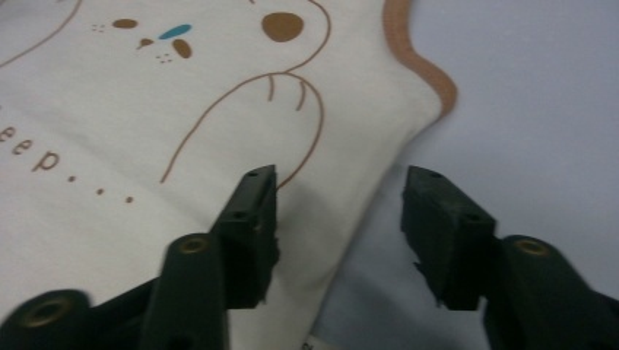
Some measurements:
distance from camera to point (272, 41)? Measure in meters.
Point (272, 41) sits about 0.152 m away.

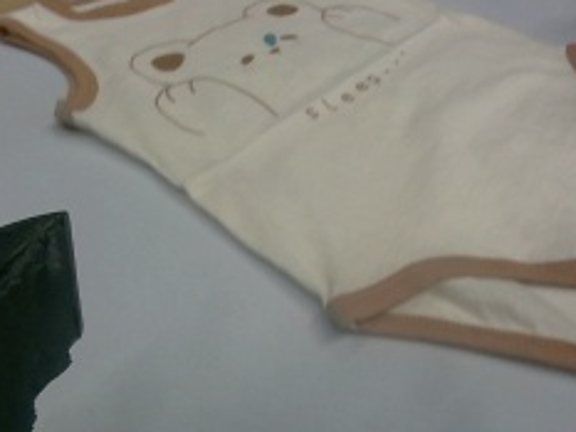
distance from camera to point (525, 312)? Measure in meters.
Point (525, 312) sits about 0.200 m away.

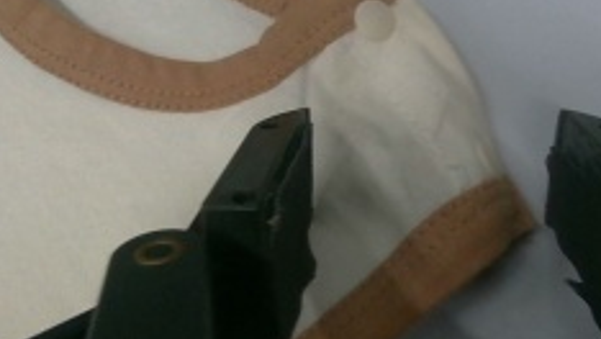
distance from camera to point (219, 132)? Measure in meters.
Point (219, 132) sits about 0.120 m away.

